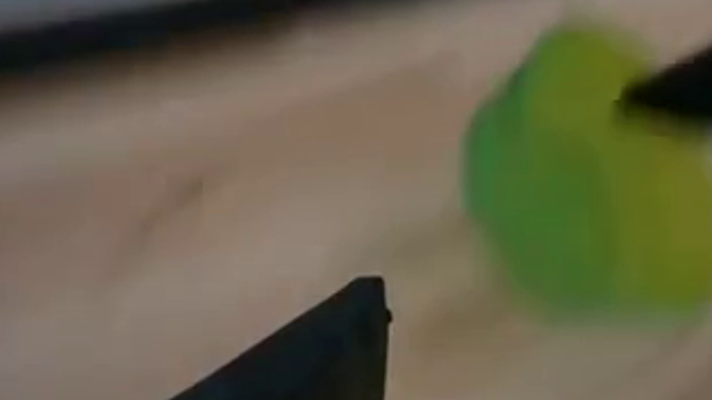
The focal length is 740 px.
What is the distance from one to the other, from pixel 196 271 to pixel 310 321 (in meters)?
0.212

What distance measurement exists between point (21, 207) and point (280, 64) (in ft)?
0.388

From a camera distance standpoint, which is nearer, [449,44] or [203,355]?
[203,355]

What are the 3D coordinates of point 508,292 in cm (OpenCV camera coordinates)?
(6.7, 4.1, 31.9)

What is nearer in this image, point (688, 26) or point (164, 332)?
point (164, 332)

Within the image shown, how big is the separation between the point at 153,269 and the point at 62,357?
0.137 ft

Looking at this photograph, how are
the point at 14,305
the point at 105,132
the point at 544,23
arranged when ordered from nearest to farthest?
1. the point at 14,305
2. the point at 105,132
3. the point at 544,23

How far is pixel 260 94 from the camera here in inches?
13.16

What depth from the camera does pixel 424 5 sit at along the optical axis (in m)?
0.377

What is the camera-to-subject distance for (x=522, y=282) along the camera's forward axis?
316 millimetres

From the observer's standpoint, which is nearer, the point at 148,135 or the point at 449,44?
the point at 148,135

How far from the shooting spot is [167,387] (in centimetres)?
27.6

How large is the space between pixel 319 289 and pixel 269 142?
2.69 inches

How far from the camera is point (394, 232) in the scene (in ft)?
1.049

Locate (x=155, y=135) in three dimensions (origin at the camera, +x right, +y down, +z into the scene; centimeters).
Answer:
(-7.8, -2.6, 31.6)

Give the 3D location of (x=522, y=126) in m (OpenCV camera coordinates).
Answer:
(0.065, -0.029, 0.282)

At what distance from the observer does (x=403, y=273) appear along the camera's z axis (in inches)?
12.31

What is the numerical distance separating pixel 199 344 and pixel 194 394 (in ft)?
0.715

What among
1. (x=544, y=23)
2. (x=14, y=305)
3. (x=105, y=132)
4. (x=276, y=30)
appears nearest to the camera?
(x=14, y=305)

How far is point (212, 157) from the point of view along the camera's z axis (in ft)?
1.040

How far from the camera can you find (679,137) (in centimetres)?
29.9

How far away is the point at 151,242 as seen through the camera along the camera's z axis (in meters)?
0.297

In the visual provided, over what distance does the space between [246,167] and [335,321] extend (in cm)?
23.4
